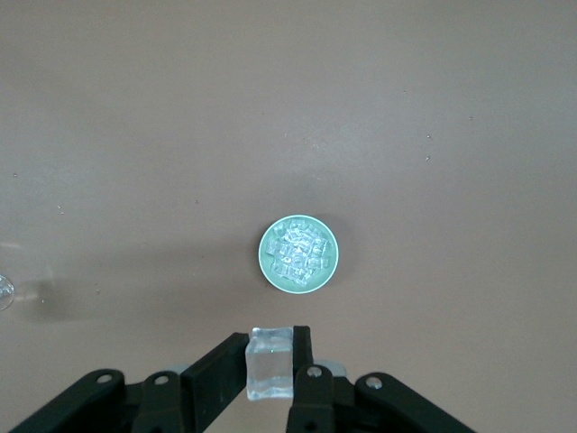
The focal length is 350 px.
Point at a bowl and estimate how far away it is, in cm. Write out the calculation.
Pixel: (271, 268)
Edges: (258, 254), (338, 254)
Span in the image = 338 - 258 = 80 px
True span ≈ 13.5 cm
Distance = focal length * true span / span in the image = 350 * 13.5 / 80 = 59.1 cm
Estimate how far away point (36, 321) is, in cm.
64.8
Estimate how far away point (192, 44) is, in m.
0.600
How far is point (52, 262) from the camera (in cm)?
63.7
